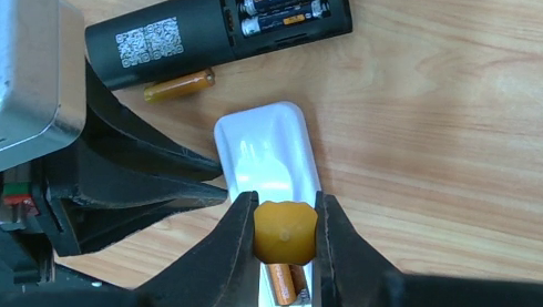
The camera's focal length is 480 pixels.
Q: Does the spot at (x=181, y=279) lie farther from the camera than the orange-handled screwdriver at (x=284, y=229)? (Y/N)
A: N.
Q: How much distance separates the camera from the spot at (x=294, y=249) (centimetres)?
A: 11.6
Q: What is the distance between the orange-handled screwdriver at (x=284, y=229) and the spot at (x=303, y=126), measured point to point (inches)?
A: 5.0
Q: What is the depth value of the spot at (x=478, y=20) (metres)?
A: 0.209
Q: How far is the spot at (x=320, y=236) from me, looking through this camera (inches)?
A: 4.2
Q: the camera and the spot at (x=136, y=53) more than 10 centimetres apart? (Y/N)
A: Y.
